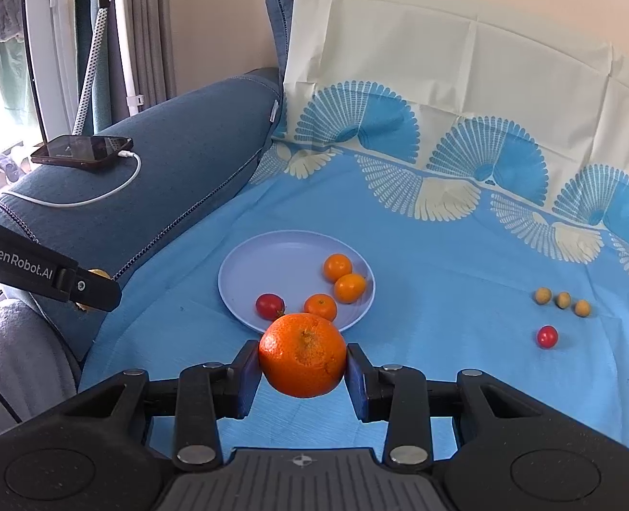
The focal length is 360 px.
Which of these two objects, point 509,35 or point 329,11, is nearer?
point 509,35

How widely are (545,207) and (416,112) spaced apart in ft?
1.088

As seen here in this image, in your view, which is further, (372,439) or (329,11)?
(329,11)

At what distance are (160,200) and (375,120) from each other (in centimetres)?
44.6

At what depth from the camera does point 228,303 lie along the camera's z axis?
0.393 m

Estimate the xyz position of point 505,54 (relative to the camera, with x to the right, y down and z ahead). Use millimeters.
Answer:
(381, -402, 561)

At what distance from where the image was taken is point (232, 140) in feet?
1.979

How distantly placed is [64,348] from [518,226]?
735mm

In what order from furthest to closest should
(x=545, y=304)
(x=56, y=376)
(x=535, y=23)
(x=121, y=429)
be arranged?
1. (x=535, y=23)
2. (x=545, y=304)
3. (x=56, y=376)
4. (x=121, y=429)

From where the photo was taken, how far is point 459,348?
15.61 inches

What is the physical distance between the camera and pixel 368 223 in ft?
1.904

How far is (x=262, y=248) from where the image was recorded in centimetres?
49.5

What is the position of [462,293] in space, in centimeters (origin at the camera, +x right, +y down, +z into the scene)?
(20.6, 5.2, 47.0)

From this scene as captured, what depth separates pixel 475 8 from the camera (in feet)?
1.775

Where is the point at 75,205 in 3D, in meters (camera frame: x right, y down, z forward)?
(-0.256, -0.056, 0.323)

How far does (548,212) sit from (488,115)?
0.234 m

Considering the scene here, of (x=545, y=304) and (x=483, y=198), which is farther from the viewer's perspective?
(x=483, y=198)

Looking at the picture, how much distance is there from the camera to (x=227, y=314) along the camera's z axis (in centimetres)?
40.9

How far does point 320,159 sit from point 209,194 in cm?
23.5

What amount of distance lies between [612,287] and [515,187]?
0.287 meters

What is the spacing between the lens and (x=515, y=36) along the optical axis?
1.765 feet

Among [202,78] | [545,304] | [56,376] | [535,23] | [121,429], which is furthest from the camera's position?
[202,78]

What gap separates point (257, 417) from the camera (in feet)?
1.043
